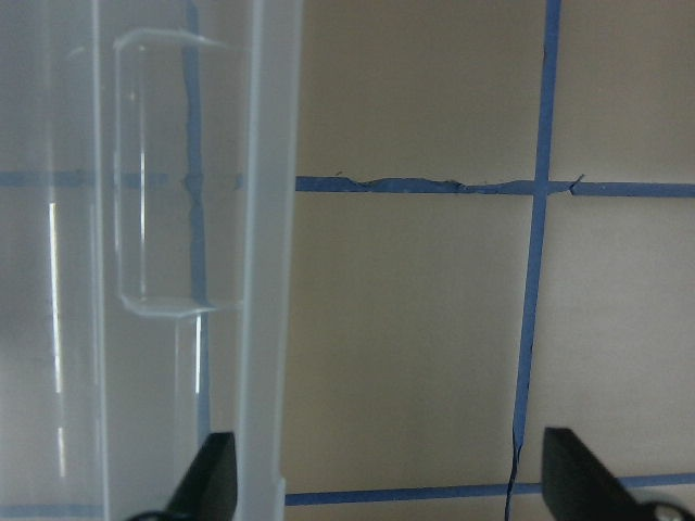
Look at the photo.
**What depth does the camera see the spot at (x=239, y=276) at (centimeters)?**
34.5 centimeters

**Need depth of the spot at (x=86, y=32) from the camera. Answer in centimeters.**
30.8 centimeters

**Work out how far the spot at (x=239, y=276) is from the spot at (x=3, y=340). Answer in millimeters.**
164 millimeters

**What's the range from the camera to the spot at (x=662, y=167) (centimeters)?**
36.0 centimeters

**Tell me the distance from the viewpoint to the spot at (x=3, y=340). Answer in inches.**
13.3 inches

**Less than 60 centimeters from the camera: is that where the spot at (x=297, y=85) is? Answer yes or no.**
yes

